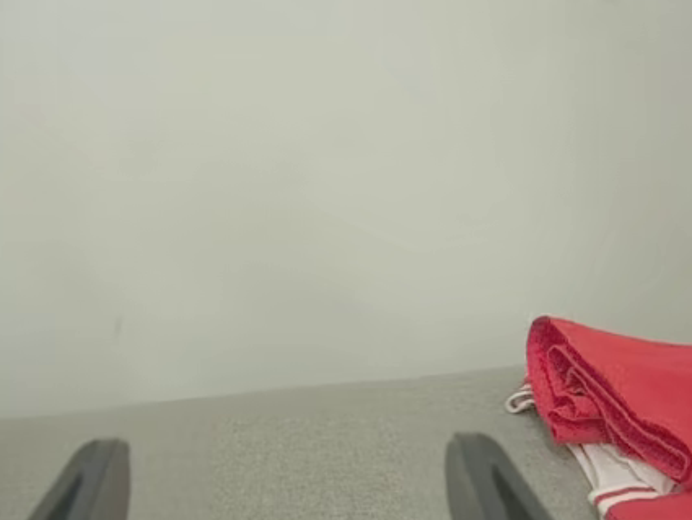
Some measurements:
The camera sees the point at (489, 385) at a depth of 46.1 centimetres.
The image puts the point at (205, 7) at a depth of 58.4 centimetres.
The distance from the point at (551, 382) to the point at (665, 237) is 29.5 centimetres.
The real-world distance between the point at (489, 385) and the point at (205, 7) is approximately 32.2 centimetres.
